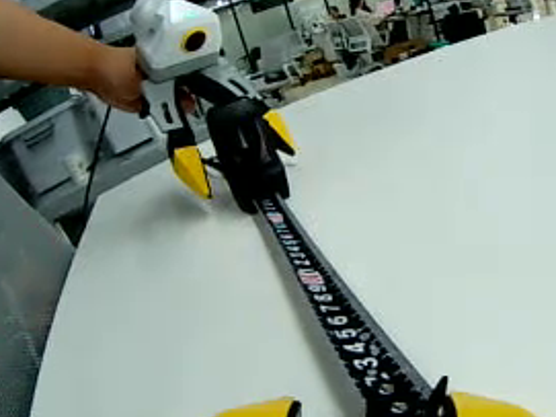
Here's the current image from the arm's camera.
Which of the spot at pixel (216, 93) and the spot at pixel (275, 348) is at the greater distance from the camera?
The spot at pixel (216, 93).
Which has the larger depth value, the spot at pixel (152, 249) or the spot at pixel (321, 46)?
The spot at pixel (321, 46).
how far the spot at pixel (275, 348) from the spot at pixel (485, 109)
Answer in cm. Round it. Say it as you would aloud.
Thirty-one centimetres.
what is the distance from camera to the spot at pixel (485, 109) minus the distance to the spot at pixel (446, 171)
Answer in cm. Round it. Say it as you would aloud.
Nine centimetres.
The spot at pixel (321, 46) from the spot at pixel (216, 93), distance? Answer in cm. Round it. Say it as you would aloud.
Five hundred thirty-five centimetres.
